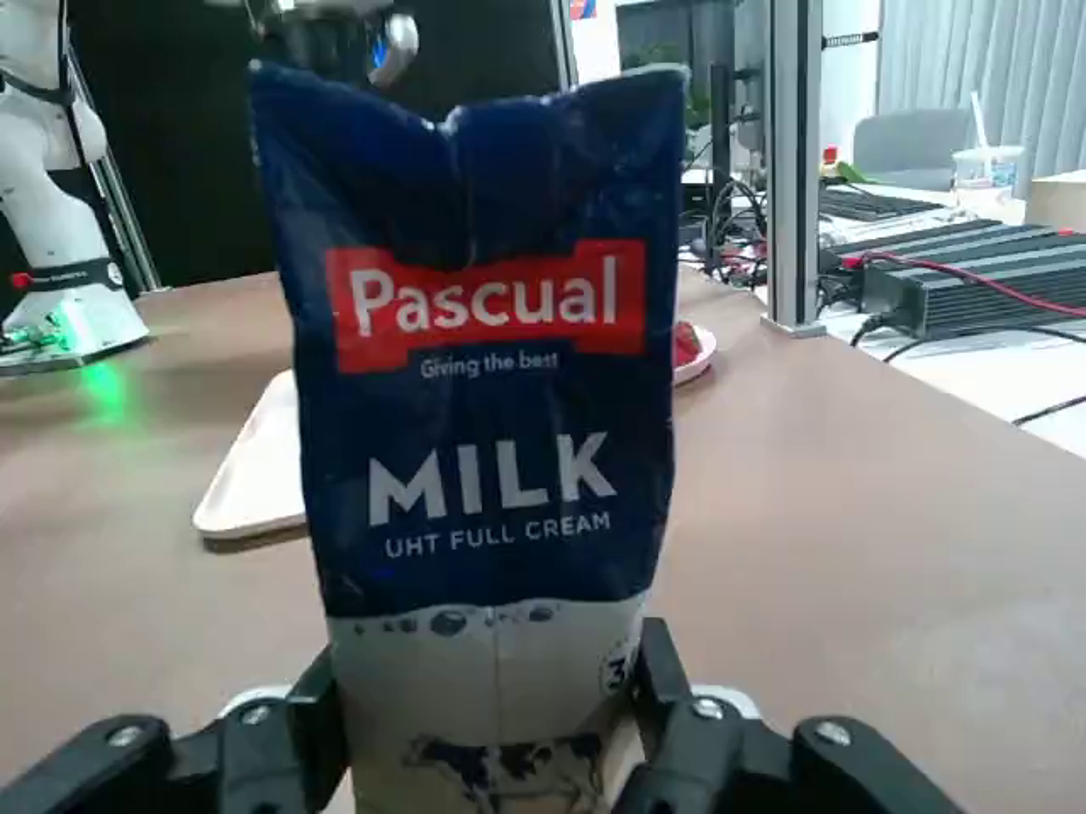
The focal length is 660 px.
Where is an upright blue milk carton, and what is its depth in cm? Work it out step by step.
Position in the image: (484, 441)
Endpoints: (301, 437), (673, 443)
Size in the image = √((673 − 301)² + (443 − 437)²) = 372 px
Actual size ≈ 5.6 cm
Distance from the camera = focal length × actual size / size in the image = 660 × 5.6 / 372 = 9.9 cm
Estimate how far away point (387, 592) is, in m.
0.102
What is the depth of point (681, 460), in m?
0.485
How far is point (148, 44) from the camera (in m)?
1.429
